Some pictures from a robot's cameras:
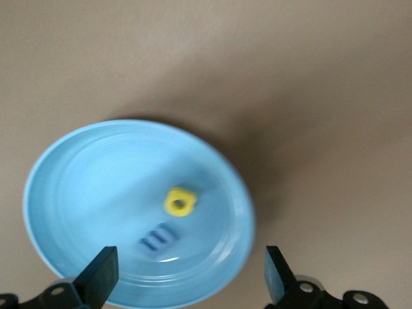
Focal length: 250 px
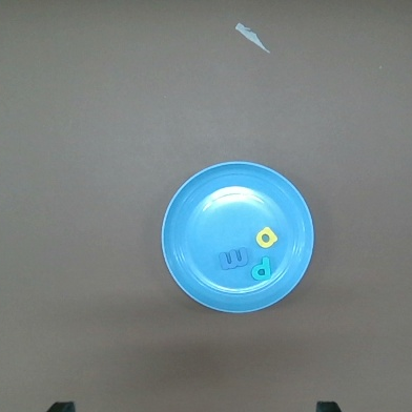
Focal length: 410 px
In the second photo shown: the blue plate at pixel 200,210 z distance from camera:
54.1 centimeters
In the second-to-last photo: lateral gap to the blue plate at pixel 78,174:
10.2 centimeters left
